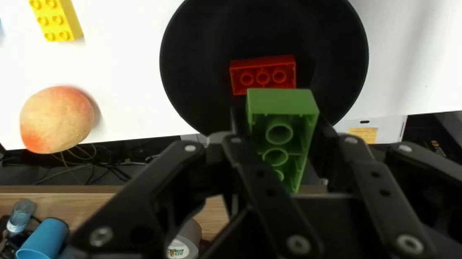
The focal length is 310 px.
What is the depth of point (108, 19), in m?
0.313
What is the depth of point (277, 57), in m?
0.305
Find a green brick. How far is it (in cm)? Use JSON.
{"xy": [282, 102], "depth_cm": 15.0}
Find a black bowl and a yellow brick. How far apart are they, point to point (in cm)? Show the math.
Black bowl: at (197, 46), depth ~ 29.2 cm
Yellow brick: at (51, 6), depth ~ 29.0 cm
Offset across the image ~ 14.4 cm
Depth offset = 29.2 - 29.0 = 0.2 cm
Distance = sqrt(offset across the image**2 + depth offset**2) = sqrt(14.4**2 + 0.2**2) = 14.4 cm
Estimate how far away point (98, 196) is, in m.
0.640
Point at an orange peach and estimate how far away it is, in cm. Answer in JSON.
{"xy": [57, 119], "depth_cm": 32.5}
